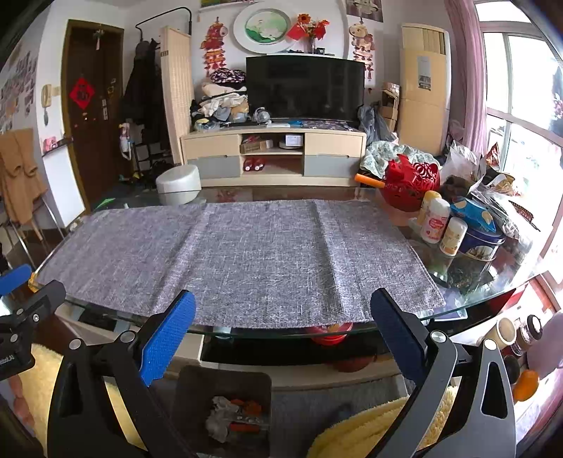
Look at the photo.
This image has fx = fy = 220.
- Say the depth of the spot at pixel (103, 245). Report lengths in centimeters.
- Around 43.7 centimeters.
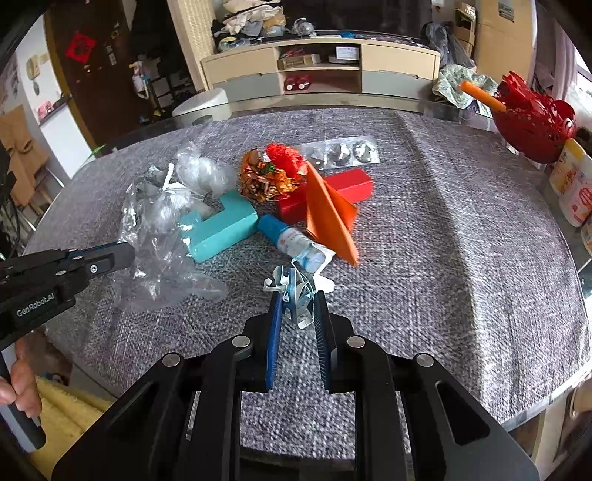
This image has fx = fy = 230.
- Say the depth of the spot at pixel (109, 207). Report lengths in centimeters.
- Around 24.0 centimeters.
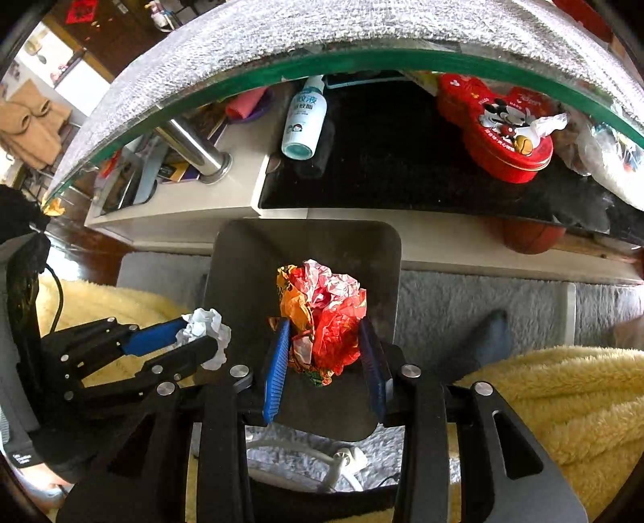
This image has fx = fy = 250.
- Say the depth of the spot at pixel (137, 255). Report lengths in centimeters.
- Around 62.7 centimeters.
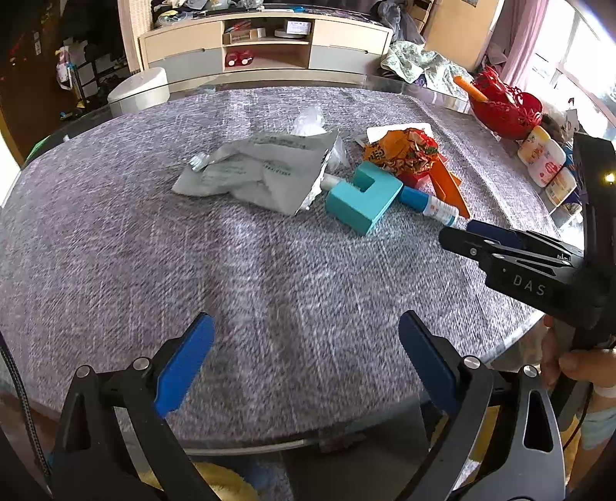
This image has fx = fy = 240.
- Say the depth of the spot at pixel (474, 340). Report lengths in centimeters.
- Around 13.9 centimeters.
